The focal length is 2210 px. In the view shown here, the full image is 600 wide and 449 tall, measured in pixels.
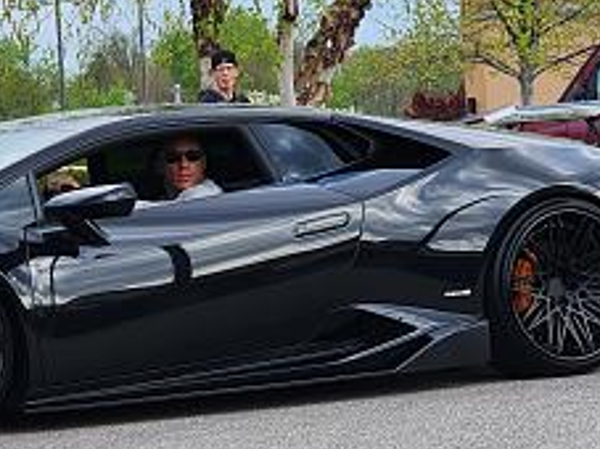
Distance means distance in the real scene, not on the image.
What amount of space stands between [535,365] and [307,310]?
1080 millimetres

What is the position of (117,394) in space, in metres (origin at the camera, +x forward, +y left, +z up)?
(8.42, 0.69, -0.65)

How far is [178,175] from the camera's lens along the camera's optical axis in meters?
8.86

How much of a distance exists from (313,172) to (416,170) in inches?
17.9

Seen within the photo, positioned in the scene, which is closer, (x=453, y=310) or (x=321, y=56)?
(x=453, y=310)

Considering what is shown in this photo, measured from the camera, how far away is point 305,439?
7.70 m

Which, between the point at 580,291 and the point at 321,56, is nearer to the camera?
the point at 580,291

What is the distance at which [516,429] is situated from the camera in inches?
303

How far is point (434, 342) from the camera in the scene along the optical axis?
29.3 feet

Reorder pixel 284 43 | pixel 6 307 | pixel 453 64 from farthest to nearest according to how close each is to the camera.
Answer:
pixel 453 64 > pixel 284 43 > pixel 6 307

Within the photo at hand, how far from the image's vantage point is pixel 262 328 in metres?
8.64

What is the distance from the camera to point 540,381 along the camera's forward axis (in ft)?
30.0

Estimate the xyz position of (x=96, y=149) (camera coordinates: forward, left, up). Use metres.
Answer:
(8.81, 0.81, 0.30)

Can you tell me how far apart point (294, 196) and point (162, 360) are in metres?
0.90

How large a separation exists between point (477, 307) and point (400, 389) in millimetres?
473

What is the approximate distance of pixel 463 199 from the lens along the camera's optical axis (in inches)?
359

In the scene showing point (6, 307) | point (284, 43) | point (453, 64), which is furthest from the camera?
point (453, 64)

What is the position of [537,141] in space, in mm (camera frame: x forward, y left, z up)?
(9548, -1027, 360)

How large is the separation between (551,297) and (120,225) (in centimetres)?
194

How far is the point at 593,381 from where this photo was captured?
29.6ft

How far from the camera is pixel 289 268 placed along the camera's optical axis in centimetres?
869

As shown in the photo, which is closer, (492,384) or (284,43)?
(492,384)

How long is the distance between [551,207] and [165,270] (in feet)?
5.81
